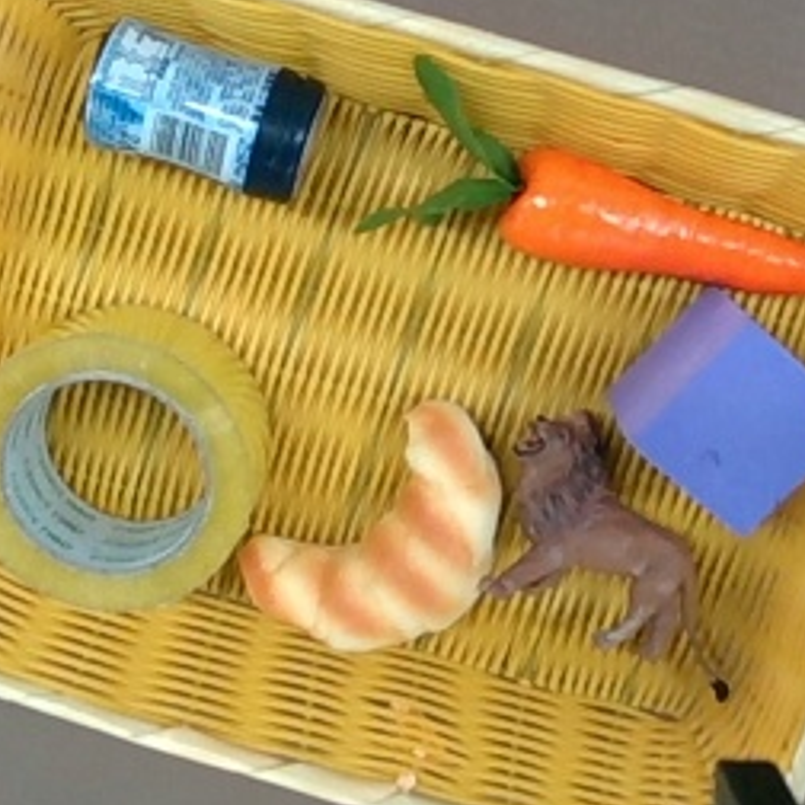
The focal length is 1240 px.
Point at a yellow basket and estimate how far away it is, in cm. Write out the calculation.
Pixel: (493, 729)
Endpoints: (294, 786), (498, 40)
Size in pixels = √((498 − 294)² + (786 − 40)²) = 773 px
Real size ≈ 28.7 cm
Distance from the camera = focal length × real size / size in pixels = 1240 × 28.7 / 773 = 46.0 cm
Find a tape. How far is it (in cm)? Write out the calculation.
Pixel: (75, 554)
Endpoints: (8, 567), (227, 348)
Size in pixels = √((227 − 8)² + (567 − 348)²) = 310 px
Real size ≈ 11.8 cm
Distance from the camera = focal length × real size / size in pixels = 1240 × 11.8 / 310 = 47.2 cm
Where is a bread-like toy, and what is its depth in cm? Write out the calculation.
Pixel: (410, 579)
Endpoints: (297, 624), (496, 464)
Size in pixels = √((496 − 297)² + (624 − 464)²) = 255 px
Real size ≈ 10.5 cm
Distance from the camera = focal length × real size / size in pixels = 1240 × 10.5 / 255 = 51.1 cm
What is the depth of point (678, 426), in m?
0.44
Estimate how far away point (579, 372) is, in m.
0.50
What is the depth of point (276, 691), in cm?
49.9
